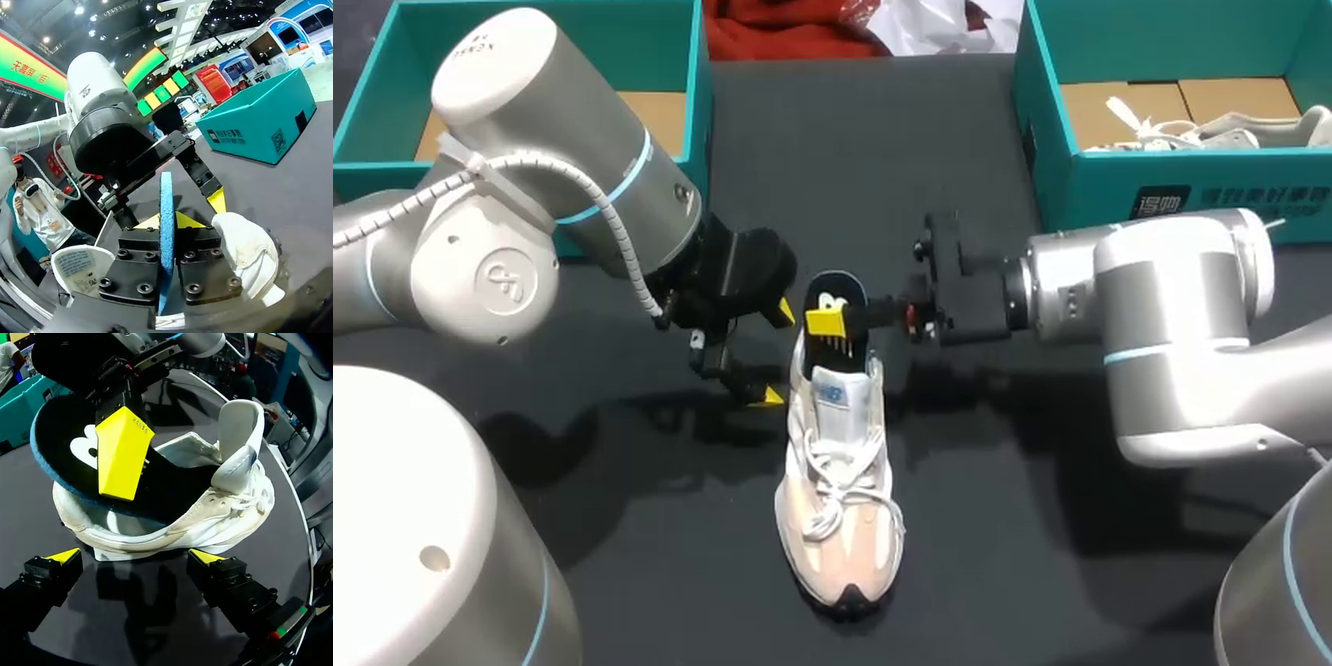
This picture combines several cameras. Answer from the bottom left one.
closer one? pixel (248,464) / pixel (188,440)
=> Pretty sure it's pixel (248,464).
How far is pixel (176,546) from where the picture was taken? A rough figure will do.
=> The depth is 123 millimetres.
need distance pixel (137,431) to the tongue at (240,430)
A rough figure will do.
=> My estimate is 74 millimetres.
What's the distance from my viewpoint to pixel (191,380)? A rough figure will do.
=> 539 millimetres or so.
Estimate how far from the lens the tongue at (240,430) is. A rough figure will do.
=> Approximately 88 millimetres.
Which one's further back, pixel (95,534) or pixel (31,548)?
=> Looks like pixel (31,548).
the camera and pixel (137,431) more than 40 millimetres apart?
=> Yep
